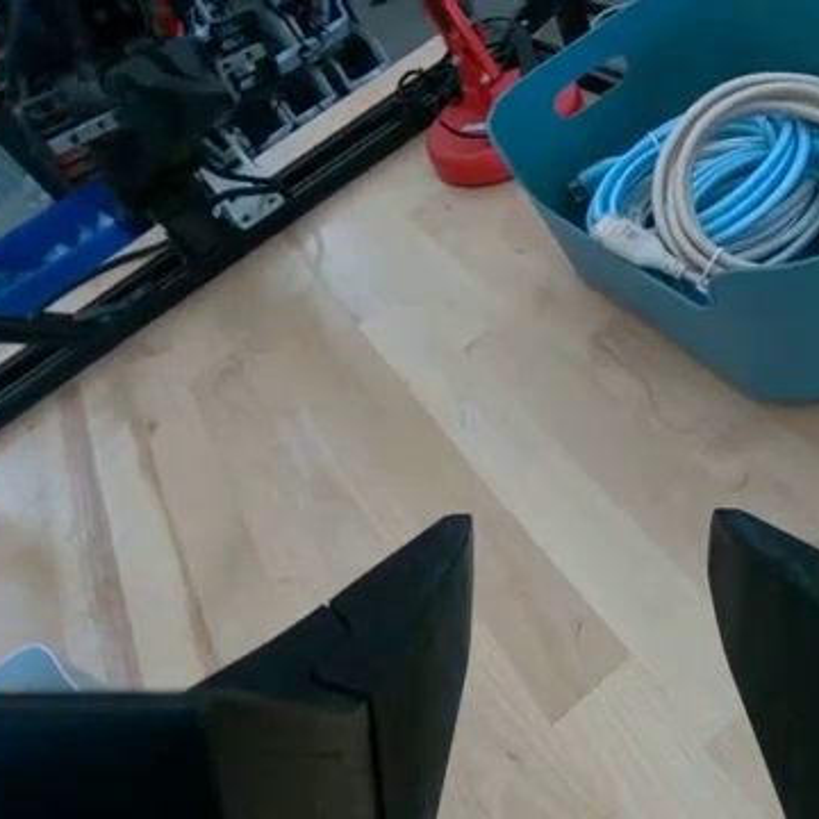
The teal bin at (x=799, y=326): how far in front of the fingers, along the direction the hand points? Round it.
About 9 in.
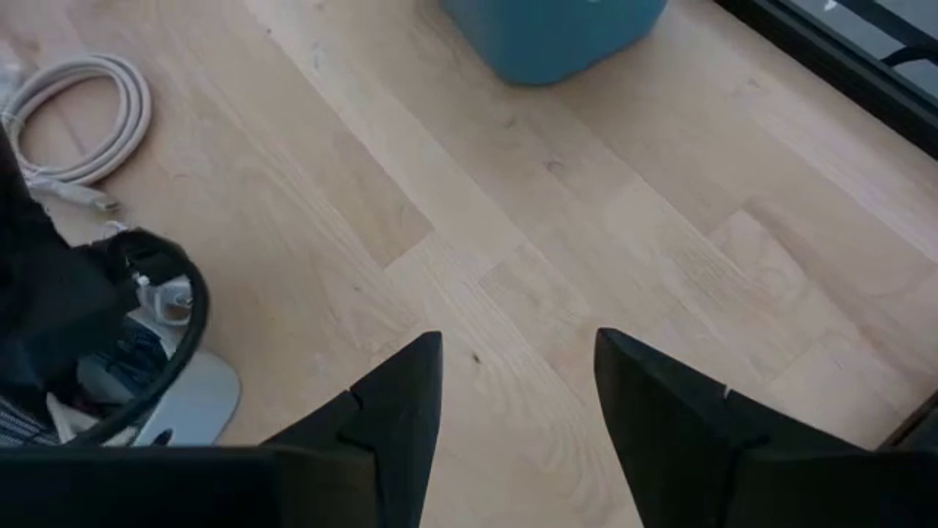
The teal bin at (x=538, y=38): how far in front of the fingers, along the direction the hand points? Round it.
About 10 in.
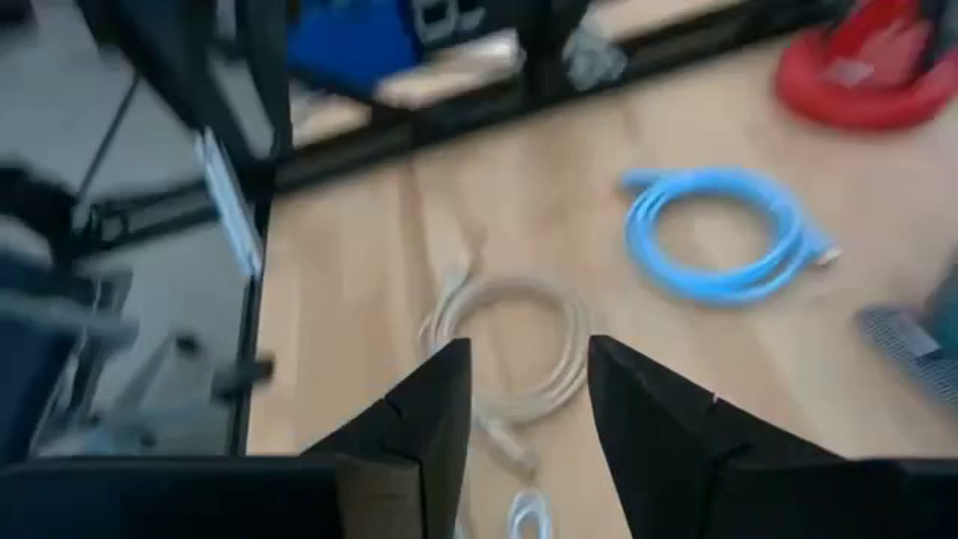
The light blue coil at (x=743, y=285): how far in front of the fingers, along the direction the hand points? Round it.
About 10 in.
